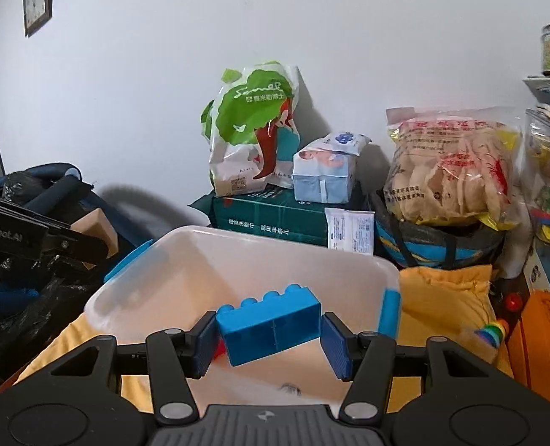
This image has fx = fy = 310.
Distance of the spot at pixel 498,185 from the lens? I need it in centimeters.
37.3
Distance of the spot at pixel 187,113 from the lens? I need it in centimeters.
81.6
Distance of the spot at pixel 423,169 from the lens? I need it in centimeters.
46.3
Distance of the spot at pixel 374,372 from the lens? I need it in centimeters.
6.9
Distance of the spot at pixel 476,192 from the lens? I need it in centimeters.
40.5
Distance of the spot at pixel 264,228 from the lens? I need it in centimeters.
61.1
